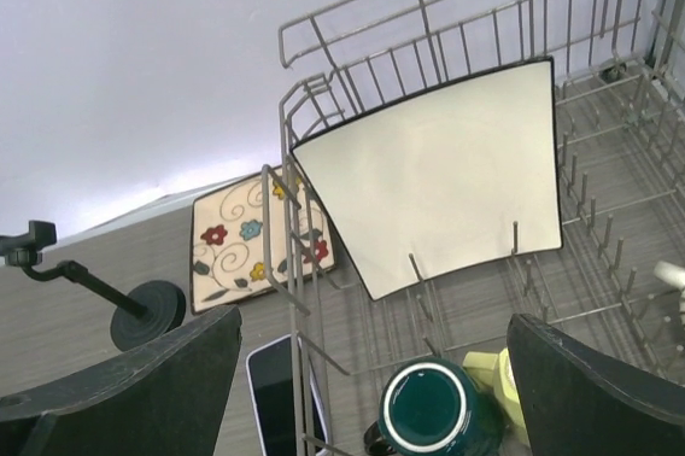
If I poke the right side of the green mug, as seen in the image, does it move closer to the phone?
yes
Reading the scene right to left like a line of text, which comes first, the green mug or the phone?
the green mug
